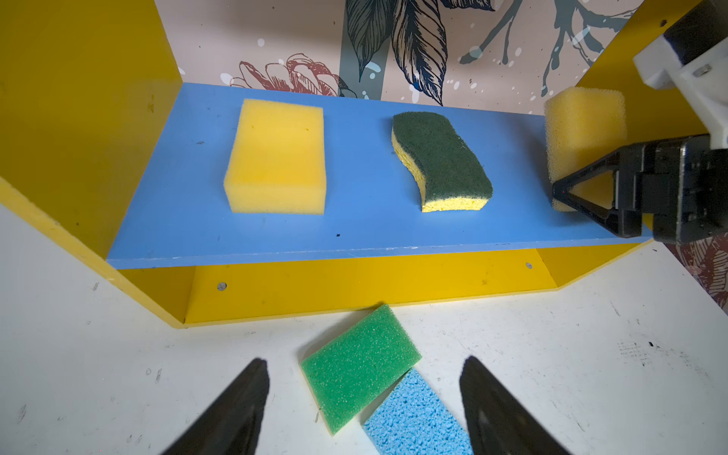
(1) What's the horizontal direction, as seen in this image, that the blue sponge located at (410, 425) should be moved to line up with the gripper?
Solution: left
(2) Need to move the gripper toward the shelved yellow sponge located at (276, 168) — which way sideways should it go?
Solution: left
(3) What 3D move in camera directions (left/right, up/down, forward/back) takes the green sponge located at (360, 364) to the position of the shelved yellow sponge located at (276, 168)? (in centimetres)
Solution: left: 6.2 / up: 17.6 / back: 7.6
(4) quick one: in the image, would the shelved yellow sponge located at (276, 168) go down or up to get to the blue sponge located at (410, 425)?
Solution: down
